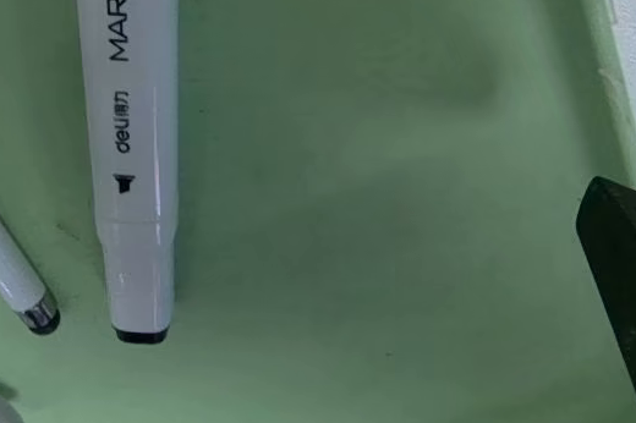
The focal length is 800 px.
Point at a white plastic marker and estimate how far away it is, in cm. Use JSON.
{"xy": [115, 39], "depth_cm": 13.1}
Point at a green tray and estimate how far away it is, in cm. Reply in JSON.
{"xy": [380, 378], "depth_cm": 19.6}
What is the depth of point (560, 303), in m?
0.175
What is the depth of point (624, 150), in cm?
14.5
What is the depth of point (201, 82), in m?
0.146
